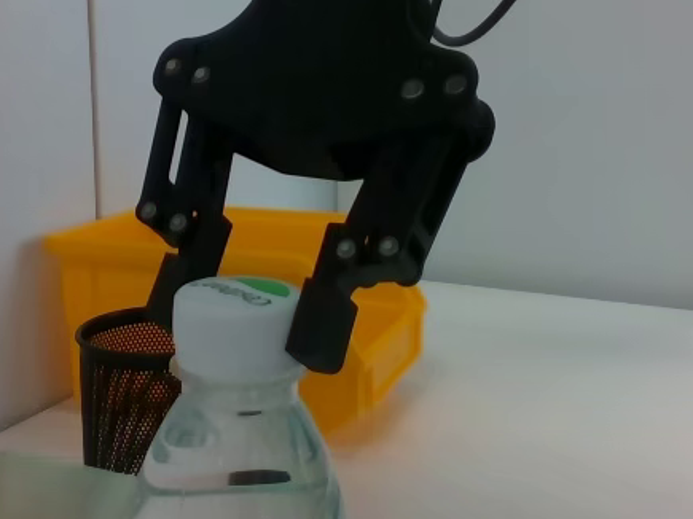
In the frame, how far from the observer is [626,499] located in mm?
534

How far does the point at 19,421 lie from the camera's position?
2.045 ft

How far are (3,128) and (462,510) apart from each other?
0.348m

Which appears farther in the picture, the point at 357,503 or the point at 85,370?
the point at 357,503

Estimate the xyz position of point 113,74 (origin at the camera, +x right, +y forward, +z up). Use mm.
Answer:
(-164, 672, 131)

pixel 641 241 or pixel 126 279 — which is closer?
pixel 126 279

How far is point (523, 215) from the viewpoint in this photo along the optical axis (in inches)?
38.02

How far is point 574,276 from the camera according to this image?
95.7 centimetres

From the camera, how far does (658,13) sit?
2.909ft

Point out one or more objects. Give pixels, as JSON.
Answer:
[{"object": "bottle", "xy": [241, 511]}]

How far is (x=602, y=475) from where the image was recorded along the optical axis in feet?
1.844

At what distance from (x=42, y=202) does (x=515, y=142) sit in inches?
19.73

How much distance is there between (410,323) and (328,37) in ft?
1.382

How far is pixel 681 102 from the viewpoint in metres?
0.891

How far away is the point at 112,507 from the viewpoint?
0.407 m

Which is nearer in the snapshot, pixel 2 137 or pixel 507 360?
pixel 2 137

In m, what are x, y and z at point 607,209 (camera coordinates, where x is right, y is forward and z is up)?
(0.243, 0.933, 0.048)

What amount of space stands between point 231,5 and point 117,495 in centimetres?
51.3
